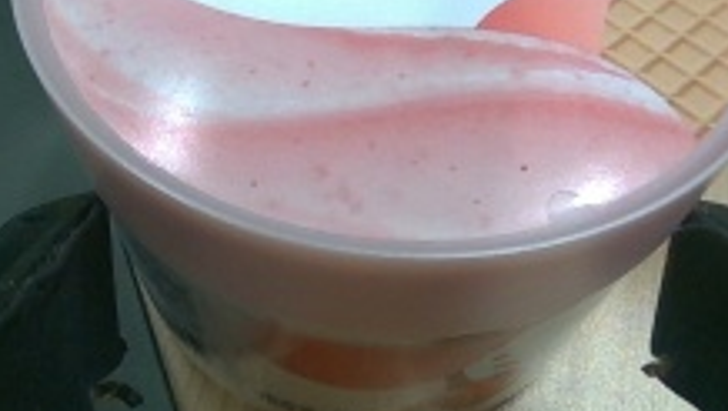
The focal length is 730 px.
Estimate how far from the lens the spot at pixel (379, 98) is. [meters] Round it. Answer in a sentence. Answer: From where the picture was taken, the spot at pixel (379, 98) is about 0.07 m away.
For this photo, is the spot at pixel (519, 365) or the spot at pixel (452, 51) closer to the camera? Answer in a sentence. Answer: Of the spot at pixel (452, 51) and the spot at pixel (519, 365), the one nearer the lens is the spot at pixel (452, 51).
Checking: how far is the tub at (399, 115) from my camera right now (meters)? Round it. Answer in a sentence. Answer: Along the camera's viewing axis, the tub at (399, 115) is 0.07 m out.
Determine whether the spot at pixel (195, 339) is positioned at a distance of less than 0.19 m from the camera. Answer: Yes.
